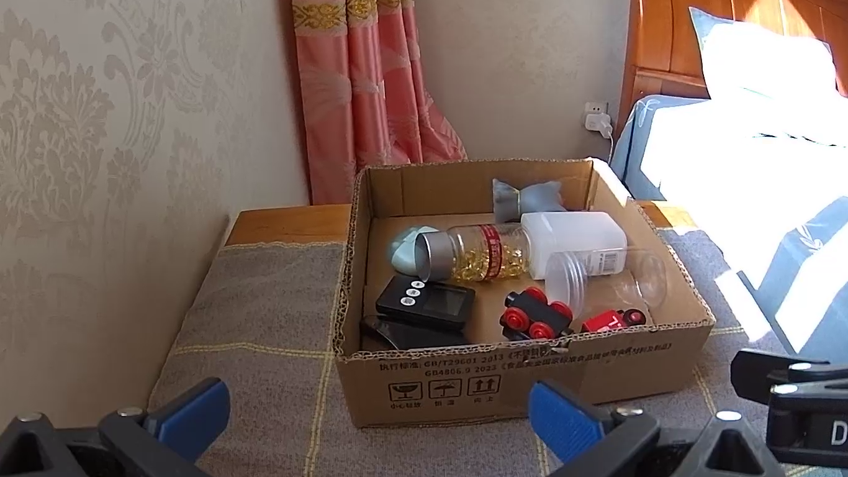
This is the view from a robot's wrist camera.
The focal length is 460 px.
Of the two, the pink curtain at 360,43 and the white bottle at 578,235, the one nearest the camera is the white bottle.
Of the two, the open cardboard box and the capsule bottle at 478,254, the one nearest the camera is the open cardboard box.
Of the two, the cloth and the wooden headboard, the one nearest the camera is the cloth.
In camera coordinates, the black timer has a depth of 34.9 cm.
